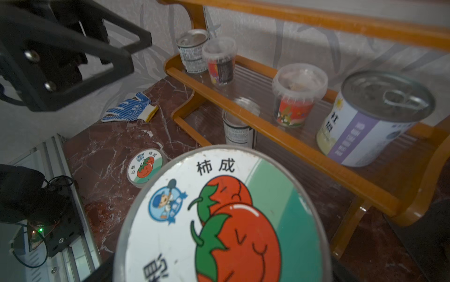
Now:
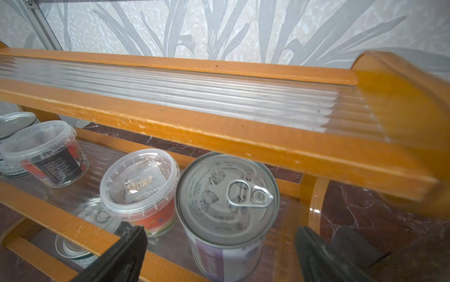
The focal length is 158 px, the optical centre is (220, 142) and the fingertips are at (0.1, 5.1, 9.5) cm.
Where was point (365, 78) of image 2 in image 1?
out of view
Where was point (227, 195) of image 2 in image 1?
[384, 97]
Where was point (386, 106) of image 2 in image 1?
out of view
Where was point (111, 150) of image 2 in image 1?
[247, 69]
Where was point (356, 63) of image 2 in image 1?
out of view
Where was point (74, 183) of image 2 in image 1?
[227, 85]
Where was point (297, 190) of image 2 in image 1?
[428, 132]
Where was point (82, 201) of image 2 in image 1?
[234, 97]
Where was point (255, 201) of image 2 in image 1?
[409, 105]
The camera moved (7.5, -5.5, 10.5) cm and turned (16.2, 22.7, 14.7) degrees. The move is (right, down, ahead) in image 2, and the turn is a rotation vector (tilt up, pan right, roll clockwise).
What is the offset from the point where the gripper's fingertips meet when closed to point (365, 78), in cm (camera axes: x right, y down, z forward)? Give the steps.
In image 1: out of view, so can't triangulate
Depth ≈ 10.2 cm
Right of the camera ≈ 9.4 cm
Down from the camera ≈ -3.8 cm
Offset = (right, down, depth) − fingertips = (9.4, -3.8, 10.2) − (0.1, 5.1, 9.5) = (9.3, -8.9, 0.7) cm
Between the fingers? no
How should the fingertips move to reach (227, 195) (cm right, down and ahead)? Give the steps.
In image 1: (384, 97)
Lens distortion: small, but non-square pixels can throw off triangulation
Depth ≈ 11.3 cm
Right of the camera ≈ 0.5 cm
Down from the camera ≈ 3.6 cm
Offset = (right, down, depth) − fingertips = (0.5, 3.6, 11.3) − (0.1, 5.1, 9.5) = (0.4, -1.5, 1.8) cm
Between the fingers? no
